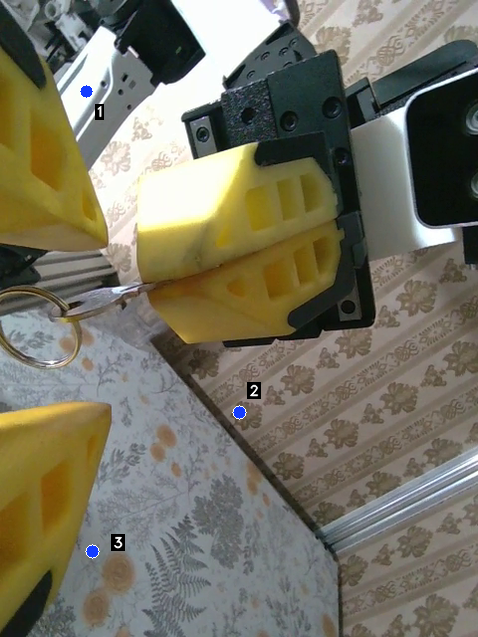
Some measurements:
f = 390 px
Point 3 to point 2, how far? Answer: 454 mm.
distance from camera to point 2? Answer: 824 mm.
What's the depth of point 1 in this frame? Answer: 388 mm.
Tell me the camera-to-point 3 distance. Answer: 400 mm.
